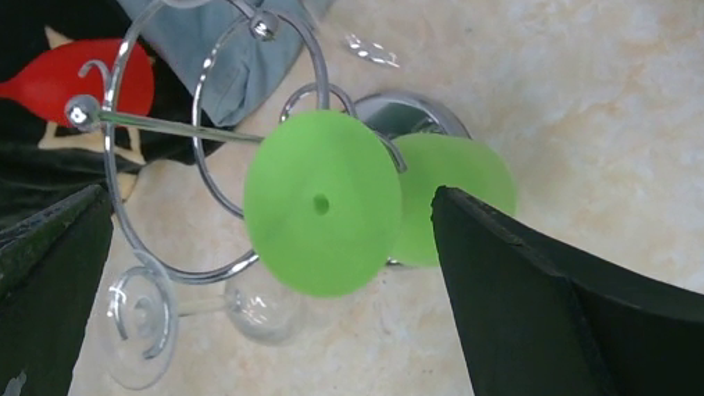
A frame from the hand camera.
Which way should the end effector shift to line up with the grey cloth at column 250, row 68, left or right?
Left

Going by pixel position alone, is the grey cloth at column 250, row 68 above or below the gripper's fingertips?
Above

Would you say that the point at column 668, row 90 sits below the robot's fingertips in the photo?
No

